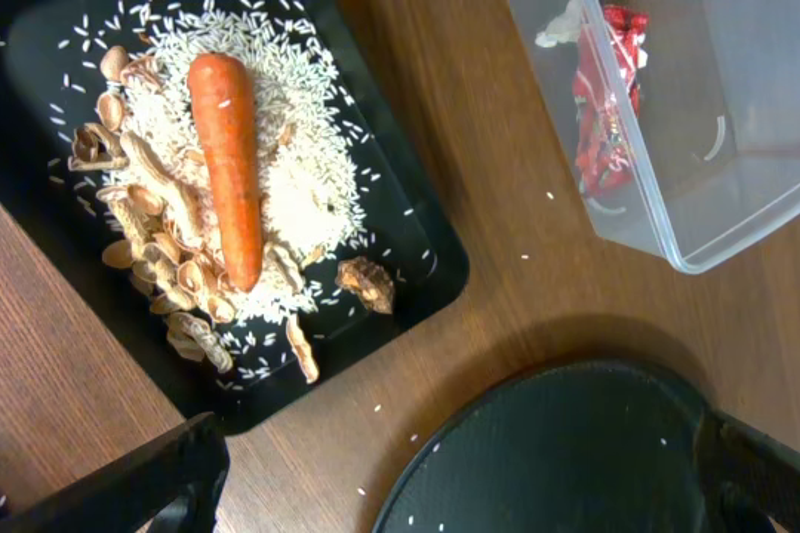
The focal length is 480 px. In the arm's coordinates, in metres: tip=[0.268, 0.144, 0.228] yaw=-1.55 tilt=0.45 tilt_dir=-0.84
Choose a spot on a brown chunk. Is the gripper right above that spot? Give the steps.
Brown chunk: at (365, 280)
Going straight down, the gripper lands at: (337, 262)
Offset right in the picture ≈ 0.015 m
Offset up in the picture ≈ -0.010 m
Picture right, in the arm's axes = (cos(yaw), sin(yaw)) = (cos(-1.55), sin(-1.55)) = (0.021, -1.000)
Picture up, in the arm's axes = (-sin(yaw), cos(yaw)) = (1.000, 0.021)
Move = offset right × picture right + offset up × picture up = 0.015 × (0.021, -1.000) + (-0.010) × (1.000, 0.021) = (-0.010, -0.015) m
Target = tip + move = (0.268, 0.144) + (-0.010, -0.015) = (0.258, 0.129) m
Distance to move = √((-0.010)² + (-0.015)²) = 0.018 m
Lined up (within 0.02 m)? 0.018 < 0.02, so yes
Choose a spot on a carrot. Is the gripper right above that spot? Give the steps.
Carrot: at (220, 80)
Going straight down, the gripper lands at: (337, 262)
Offset right in the picture ≈ -0.060 m
Offset up in the picture ≈ 0.103 m
Picture right, in the arm's axes = (cos(yaw), sin(yaw)) = (cos(-1.55), sin(-1.55)) = (0.021, -1.000)
Picture up, in the arm's axes = (-sin(yaw), cos(yaw)) = (1.000, 0.021)
Move = offset right × picture right + offset up × picture up = -0.060 × (0.021, -1.000) + 0.103 × (1.000, 0.021) = (0.102, 0.062) m
Target = tip + move = (0.268, 0.144) + (0.102, 0.062) = (0.370, 0.206) m
Distance to move = √(0.102² + 0.062²) = 0.119 m
Lined up (within 0.02 m)? 0.119 ≥ 0.02, so no
